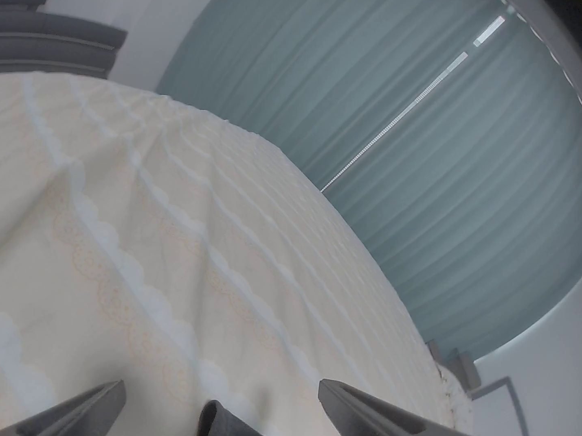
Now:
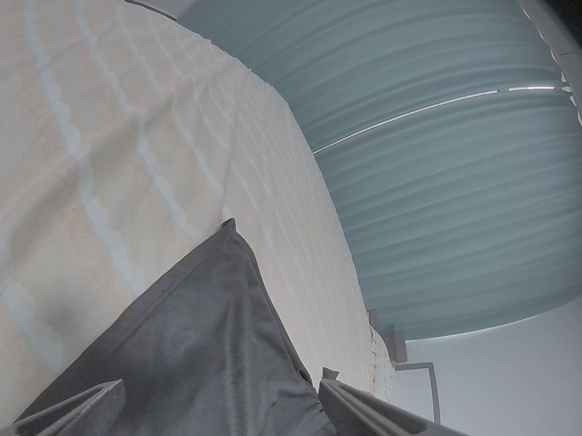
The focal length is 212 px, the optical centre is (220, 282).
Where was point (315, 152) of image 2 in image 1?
[325, 187]
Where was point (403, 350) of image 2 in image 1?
[475, 374]
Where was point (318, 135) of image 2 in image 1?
[321, 170]
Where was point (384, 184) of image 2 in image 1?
[407, 200]
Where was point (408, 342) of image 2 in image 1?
[477, 362]
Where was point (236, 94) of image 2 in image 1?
[211, 145]
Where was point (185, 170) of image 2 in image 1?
[88, 325]
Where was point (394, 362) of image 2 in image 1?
[469, 393]
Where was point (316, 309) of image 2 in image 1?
hidden
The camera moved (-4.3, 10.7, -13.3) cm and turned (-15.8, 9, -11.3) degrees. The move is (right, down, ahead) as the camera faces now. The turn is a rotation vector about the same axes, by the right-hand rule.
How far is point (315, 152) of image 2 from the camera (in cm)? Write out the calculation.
Same point in image 1: (325, 187)
Lens distortion: too large to triangulate
Depth ≈ 117.8 cm
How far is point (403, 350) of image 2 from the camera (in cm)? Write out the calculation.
Same point in image 1: (475, 374)
Lens distortion: too large to triangulate
Depth ≈ 135.9 cm
